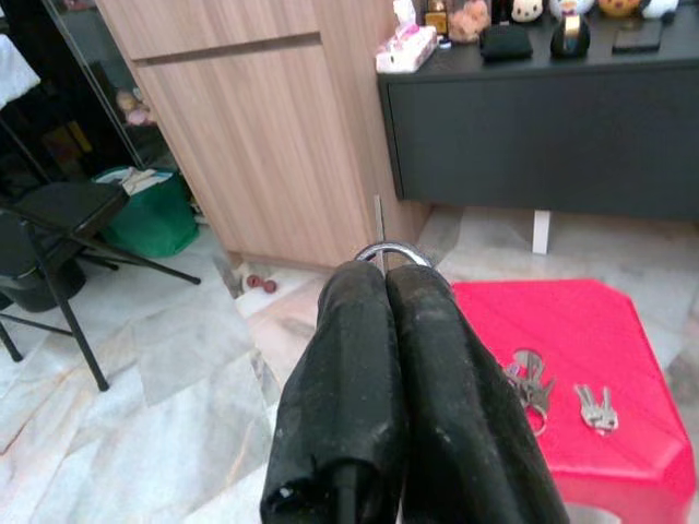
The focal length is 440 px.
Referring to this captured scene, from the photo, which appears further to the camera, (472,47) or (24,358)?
(24,358)

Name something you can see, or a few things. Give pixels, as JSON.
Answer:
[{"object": "thin metal hook", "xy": [380, 225]}]

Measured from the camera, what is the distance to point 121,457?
103.0 centimetres

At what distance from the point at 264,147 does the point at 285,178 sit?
9.0 cm

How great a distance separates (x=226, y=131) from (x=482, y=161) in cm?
61.9

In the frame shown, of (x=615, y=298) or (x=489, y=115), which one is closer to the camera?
(x=615, y=298)

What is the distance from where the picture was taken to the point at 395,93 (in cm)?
100.2

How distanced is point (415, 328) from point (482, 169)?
40.96 inches

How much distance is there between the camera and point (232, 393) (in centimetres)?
109.6

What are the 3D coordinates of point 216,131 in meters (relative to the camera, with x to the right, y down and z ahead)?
(-0.325, -0.307, 1.088)

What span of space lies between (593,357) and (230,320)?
40.31 inches

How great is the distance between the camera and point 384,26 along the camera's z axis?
1.01 meters

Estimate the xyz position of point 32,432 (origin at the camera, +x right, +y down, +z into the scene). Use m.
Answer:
(-0.833, 0.472, 1.156)

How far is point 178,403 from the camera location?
1.11 m

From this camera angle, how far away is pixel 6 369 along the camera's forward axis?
4.489 ft

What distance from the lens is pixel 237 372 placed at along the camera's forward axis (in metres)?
1.14

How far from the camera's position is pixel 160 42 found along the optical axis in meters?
0.97

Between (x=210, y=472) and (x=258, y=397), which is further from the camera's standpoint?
(x=258, y=397)
